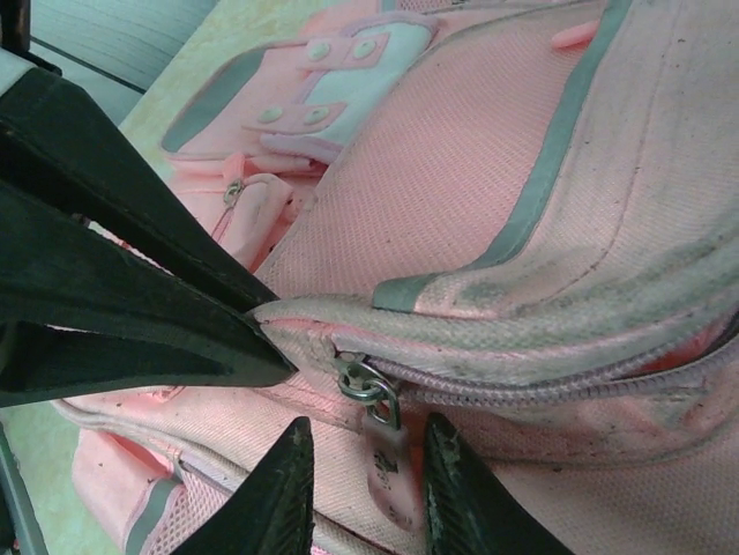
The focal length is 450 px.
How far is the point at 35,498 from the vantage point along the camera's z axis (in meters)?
0.345

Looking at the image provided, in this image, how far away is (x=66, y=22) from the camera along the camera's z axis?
1.812 feet

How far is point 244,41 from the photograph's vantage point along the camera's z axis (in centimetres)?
50.7

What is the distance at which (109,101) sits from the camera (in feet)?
1.955

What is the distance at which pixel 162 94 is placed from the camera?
0.546 metres

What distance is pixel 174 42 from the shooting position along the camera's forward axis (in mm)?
617

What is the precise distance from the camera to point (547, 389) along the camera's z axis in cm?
9.1
